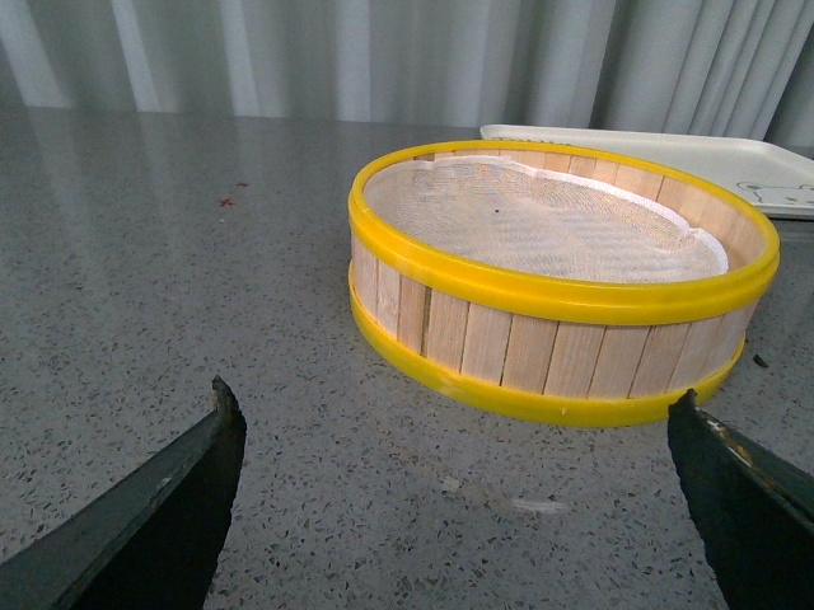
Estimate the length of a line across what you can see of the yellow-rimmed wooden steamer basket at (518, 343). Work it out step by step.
Physical span ≈ 17.5 cm
Edge pixels: (353, 248), (749, 317)
Span in the image = √((749 − 353)² + (317 − 248)²) = 402 px
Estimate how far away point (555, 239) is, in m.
0.303
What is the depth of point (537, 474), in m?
0.187
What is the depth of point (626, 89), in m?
0.683
